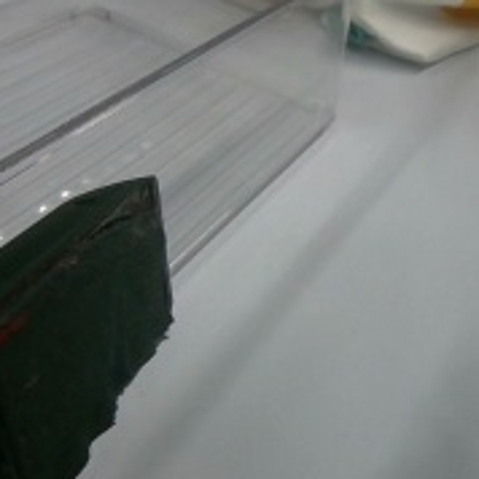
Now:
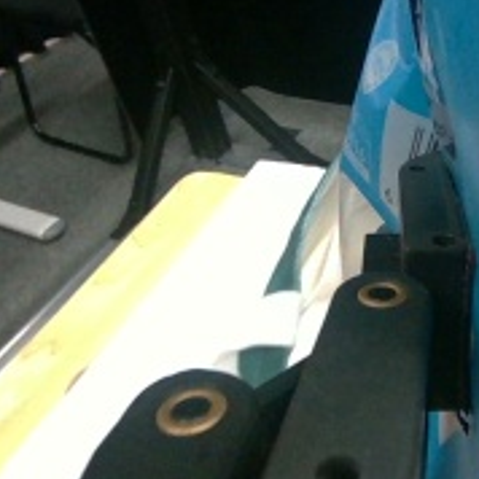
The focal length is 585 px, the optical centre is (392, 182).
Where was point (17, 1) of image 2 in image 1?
out of view
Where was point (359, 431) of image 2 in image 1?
on the gripper
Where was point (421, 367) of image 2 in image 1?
on the gripper
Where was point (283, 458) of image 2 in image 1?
on the gripper
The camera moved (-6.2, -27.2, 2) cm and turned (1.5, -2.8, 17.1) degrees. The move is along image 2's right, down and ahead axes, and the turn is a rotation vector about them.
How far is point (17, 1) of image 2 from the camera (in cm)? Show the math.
Match in image 1: out of view, so can't triangulate
Estimated depth ≈ 143.5 cm
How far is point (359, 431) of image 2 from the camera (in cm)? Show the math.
Match in image 1: it moves with the camera, so can't triangulate
Estimated depth ≈ 5.2 cm
